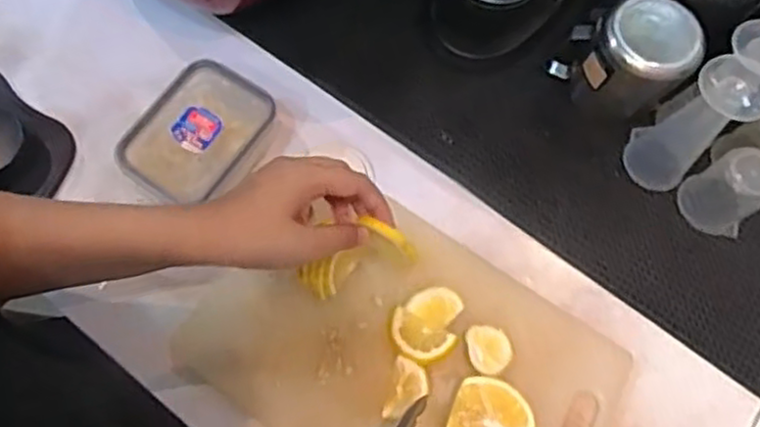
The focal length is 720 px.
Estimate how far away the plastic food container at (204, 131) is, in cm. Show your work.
Edges: (250, 80), (150, 192)
Actual size ≈ 12.5 cm
Size in pixels = √((250 − 150)² + (192 − 80)²) = 150 px
Distance from the camera = focal length × actual size ÷ size in pixels = 720 × 12.5 ÷ 150 = 60.0 cm
